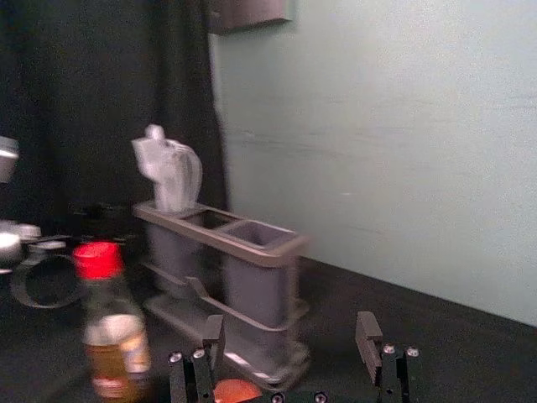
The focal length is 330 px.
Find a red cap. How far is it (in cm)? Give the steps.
Position in the image: (97, 259)
Endpoints: (94, 242), (101, 278)
Span in the image = √((101 - 94)² + (278 - 242)²) = 37 px
Real span ≈ 3.2 cm
Distance from the camera = focal length · real span / span in the image = 330 · 3.2 / 37 = 28.5 cm
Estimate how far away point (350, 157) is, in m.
0.840
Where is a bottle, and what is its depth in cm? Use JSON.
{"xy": [114, 329], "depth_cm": 29.4}
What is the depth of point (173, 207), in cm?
41.7
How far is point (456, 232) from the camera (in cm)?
74.2
